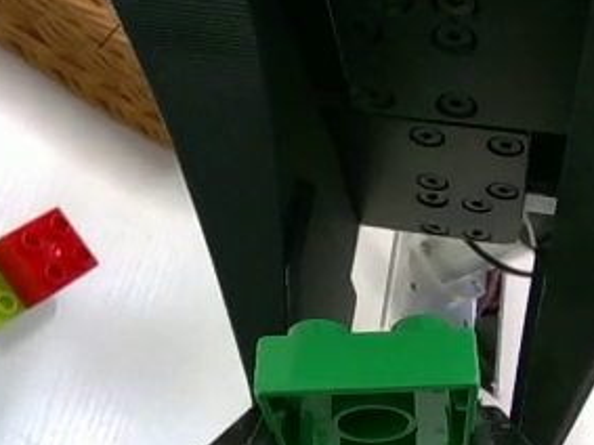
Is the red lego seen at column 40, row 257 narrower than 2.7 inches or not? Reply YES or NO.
YES.

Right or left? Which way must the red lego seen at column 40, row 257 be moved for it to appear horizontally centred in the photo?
right

